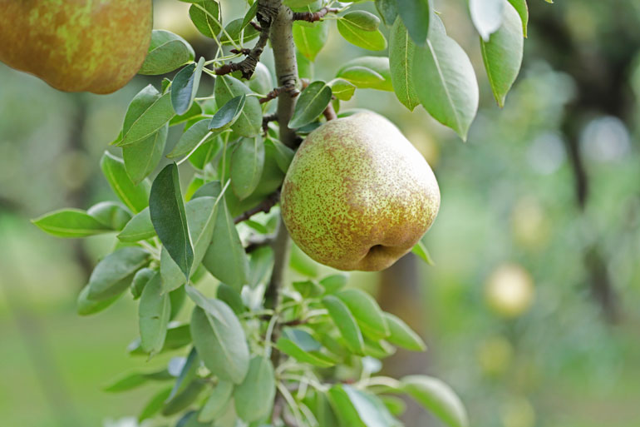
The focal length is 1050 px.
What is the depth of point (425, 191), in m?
0.508
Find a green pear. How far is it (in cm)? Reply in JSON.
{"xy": [359, 193], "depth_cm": 49.2}
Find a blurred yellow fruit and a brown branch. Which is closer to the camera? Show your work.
Blurred yellow fruit: pixel (509, 290), depth: about 168.1 cm
Brown branch: pixel (260, 207), depth: about 57.5 cm
Compare the depths: 57.5 < 168.1
Closer to the camera: brown branch
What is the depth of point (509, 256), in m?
1.759
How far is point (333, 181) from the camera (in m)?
0.497
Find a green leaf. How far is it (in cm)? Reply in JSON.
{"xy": [445, 81], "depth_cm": 43.0}
